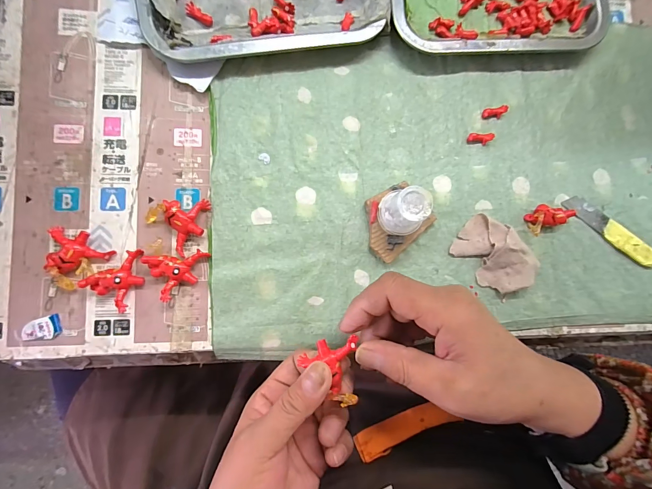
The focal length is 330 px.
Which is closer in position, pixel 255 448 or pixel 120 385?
pixel 255 448

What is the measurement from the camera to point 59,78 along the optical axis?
286 mm

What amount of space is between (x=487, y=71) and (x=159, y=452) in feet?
1.768

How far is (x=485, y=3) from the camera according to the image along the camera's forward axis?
317 millimetres

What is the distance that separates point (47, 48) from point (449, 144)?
36.0 cm

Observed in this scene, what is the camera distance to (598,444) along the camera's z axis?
0.202 metres

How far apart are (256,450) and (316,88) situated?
0.289 meters

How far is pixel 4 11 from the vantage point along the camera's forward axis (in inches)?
11.36

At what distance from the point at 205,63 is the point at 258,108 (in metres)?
0.059

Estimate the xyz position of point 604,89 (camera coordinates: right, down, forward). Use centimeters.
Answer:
(27.7, -15.4, 32.0)

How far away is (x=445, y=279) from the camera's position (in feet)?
0.956

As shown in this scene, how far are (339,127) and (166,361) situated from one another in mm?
257

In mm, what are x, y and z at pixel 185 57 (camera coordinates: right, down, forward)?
(-117, -156, 279)

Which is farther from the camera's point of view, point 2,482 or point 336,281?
point 2,482

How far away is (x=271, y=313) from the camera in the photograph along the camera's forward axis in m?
0.276

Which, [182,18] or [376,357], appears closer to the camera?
[376,357]

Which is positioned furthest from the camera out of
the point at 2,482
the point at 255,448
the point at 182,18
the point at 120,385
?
the point at 2,482

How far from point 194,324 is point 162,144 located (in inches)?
6.14

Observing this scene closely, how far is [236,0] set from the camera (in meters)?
0.303

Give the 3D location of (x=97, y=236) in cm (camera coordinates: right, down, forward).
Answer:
(-18.8, -0.6, 27.5)

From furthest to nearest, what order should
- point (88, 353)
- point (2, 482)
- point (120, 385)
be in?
point (2, 482) → point (120, 385) → point (88, 353)

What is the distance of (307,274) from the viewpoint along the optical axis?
282 mm

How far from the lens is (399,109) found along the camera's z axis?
305mm
